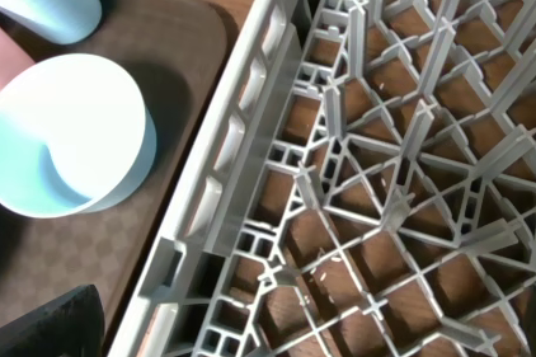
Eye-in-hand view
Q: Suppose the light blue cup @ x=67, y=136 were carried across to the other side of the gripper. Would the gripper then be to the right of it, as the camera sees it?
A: no
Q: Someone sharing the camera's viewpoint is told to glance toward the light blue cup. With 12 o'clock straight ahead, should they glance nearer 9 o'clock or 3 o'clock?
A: 9 o'clock
